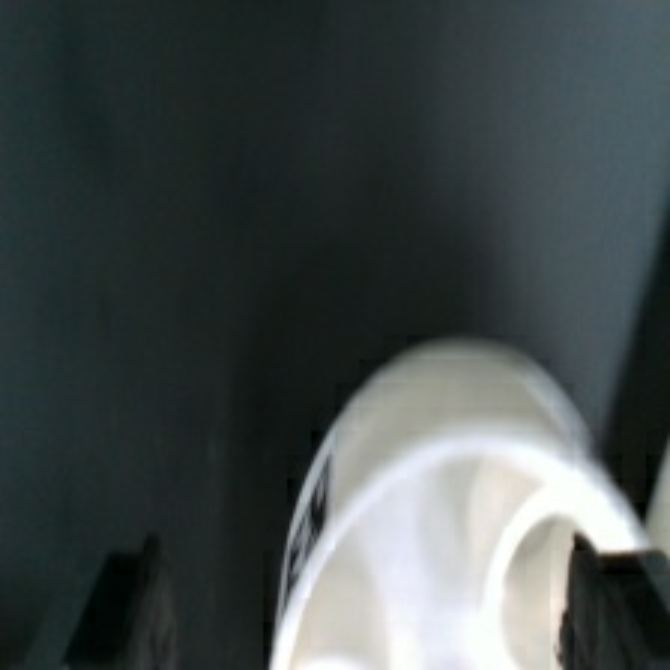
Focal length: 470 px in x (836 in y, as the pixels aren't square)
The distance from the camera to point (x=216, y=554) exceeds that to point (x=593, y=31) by 2.5 cm.
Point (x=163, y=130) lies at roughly 11.8 cm from the camera.
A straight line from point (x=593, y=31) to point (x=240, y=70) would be 8.6 cm long.
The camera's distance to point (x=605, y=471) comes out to 13.5 cm.
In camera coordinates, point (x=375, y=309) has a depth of 12.7 cm.
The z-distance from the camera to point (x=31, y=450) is 13.4 cm.
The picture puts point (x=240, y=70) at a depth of 11.6 cm.
